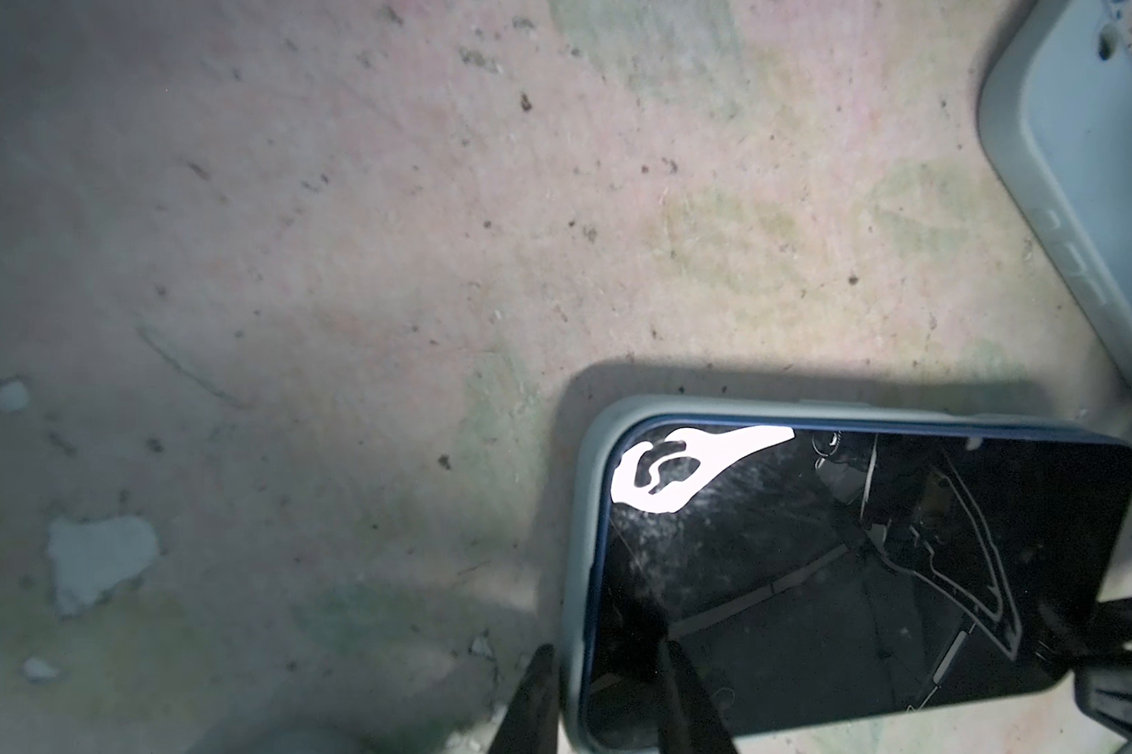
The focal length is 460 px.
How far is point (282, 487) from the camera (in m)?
0.08
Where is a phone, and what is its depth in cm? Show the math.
Pixel: (865, 558)
Endpoints: (842, 719), (855, 405)
Span in the image = √((855 - 842)² + (719 - 405)²) = 314 px
Actual span ≈ 7.1 cm
Depth = focal length · actual span / span in the image = 460 · 7.1 / 314 = 10.4 cm
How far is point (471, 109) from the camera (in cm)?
7.8
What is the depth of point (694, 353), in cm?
9.8
